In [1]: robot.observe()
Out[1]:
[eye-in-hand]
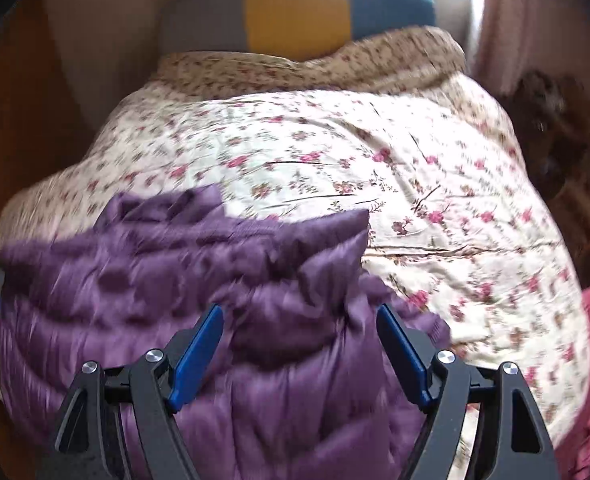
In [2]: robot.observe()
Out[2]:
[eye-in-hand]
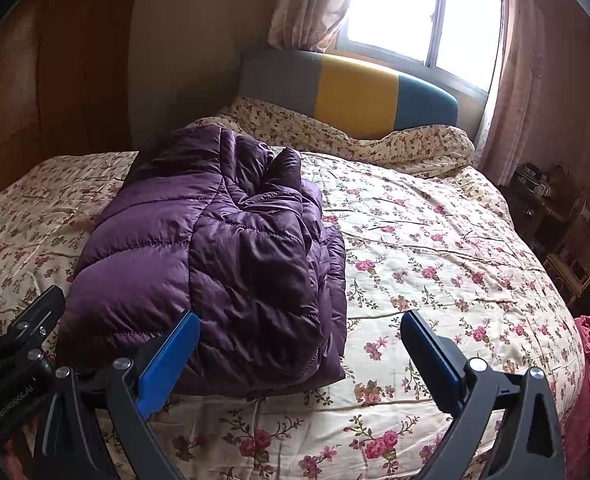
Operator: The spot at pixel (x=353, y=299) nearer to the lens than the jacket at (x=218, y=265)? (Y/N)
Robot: N
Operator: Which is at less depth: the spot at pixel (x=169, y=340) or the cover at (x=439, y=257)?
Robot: the spot at pixel (x=169, y=340)
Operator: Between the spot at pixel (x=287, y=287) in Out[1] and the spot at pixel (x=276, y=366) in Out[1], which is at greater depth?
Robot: the spot at pixel (x=287, y=287) in Out[1]
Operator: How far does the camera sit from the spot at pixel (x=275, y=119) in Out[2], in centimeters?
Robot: 101.9 centimeters
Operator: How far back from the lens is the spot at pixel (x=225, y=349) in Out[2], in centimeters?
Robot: 12.3 centimeters
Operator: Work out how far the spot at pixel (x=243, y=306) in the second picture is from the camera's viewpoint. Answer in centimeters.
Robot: 13.8 centimeters
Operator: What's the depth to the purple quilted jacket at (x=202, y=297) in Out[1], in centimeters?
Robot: 15.9 centimeters
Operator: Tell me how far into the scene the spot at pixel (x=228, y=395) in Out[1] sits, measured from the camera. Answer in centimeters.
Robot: 12.1 centimeters
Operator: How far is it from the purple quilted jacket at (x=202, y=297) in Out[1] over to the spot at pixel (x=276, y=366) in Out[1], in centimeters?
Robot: 6.9 centimeters
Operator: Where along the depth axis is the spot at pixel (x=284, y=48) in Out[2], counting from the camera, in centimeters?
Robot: 101.7 centimeters
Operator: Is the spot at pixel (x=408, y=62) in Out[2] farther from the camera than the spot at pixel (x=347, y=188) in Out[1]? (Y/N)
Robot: Y
